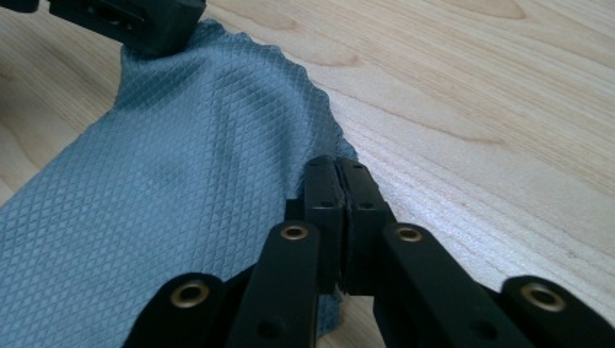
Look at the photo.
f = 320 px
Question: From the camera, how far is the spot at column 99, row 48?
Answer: Approximately 14.3 centimetres.

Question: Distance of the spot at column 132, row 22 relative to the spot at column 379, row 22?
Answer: Around 9.8 centimetres, point to point.

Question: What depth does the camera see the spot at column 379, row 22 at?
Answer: Looks like 14.0 centimetres.

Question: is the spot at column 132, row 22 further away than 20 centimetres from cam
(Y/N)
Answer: N

